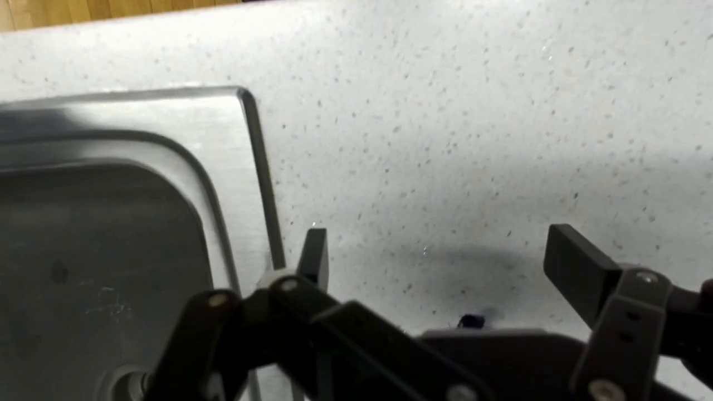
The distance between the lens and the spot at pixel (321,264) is 131 millimetres.
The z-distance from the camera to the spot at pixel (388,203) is 231 millimetres.
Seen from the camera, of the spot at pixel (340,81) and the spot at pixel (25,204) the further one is the spot at pixel (25,204).
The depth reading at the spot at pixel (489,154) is 219 millimetres.
